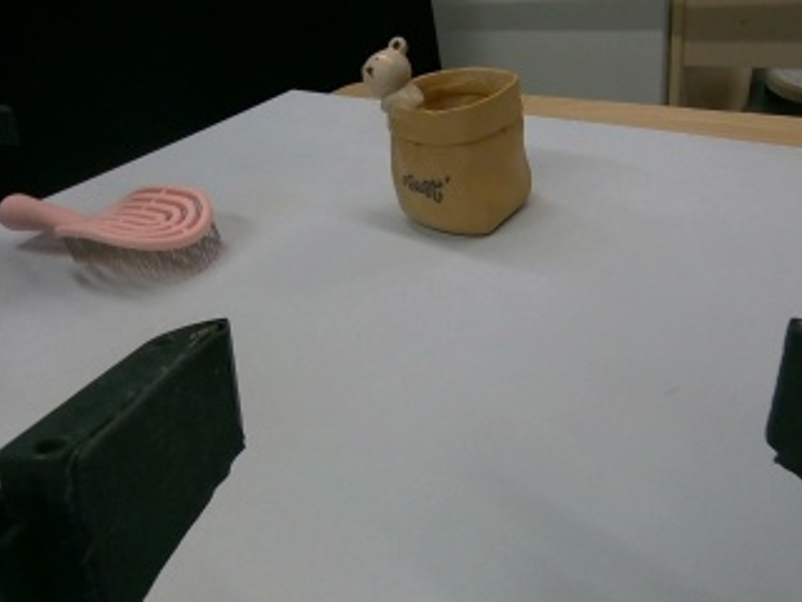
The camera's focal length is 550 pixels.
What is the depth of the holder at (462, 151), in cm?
30.6
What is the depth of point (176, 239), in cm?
33.9
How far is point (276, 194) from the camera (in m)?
0.430
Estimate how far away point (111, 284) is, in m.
0.362
